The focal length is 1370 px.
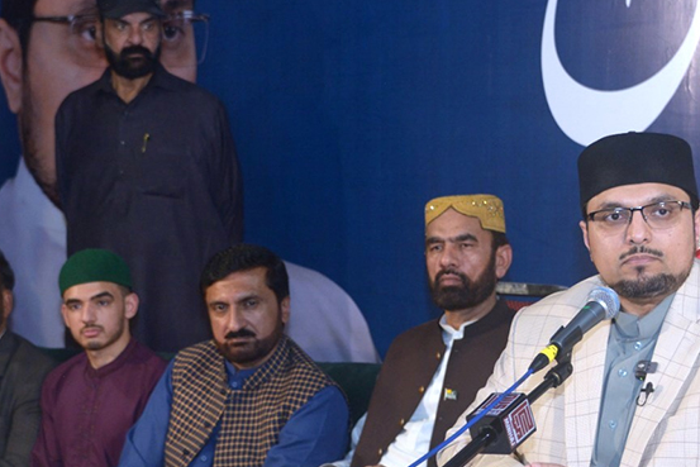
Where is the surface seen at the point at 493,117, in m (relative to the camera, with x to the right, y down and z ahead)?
(0.45, -0.37, 4.39)

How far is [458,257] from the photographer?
399 centimetres

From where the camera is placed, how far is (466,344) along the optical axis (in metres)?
3.98

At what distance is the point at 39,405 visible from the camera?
467 centimetres

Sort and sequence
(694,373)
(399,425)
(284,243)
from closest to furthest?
(694,373) → (399,425) → (284,243)

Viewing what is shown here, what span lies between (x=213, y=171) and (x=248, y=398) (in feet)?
3.77

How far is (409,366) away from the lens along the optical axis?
4.08 meters

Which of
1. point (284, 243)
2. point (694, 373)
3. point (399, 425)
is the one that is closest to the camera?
point (694, 373)

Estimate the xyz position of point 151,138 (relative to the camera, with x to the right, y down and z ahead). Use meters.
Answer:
(-0.75, -0.36, 5.13)

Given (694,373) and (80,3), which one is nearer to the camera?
(694,373)

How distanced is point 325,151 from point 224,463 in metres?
1.21

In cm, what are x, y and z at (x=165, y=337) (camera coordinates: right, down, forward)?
(-69, 39, 506)

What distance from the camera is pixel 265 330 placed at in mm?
4171

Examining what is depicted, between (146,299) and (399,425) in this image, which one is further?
(146,299)

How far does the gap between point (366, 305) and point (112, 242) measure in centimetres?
112

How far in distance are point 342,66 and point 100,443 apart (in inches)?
59.2

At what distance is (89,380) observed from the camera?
14.9 ft

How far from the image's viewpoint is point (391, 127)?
4.58m

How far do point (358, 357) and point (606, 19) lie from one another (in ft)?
4.54

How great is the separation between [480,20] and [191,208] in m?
1.30

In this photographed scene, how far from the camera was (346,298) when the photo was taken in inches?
184

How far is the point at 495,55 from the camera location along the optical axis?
4.39 m

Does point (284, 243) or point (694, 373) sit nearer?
point (694, 373)
